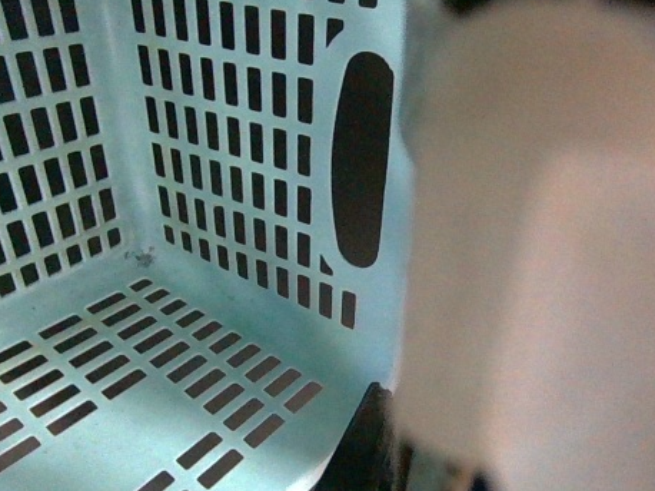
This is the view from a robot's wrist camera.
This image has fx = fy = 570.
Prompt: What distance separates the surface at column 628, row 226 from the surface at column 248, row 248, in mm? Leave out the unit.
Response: 267

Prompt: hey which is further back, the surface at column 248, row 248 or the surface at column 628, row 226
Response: surface at column 248, row 248

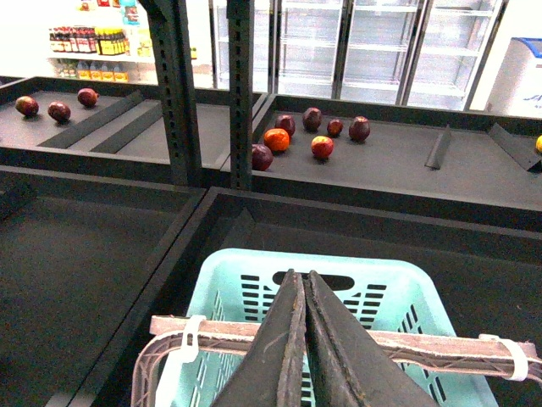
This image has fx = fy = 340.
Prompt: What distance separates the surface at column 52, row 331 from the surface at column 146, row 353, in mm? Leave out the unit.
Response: 456

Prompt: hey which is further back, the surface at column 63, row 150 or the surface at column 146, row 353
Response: surface at column 63, row 150

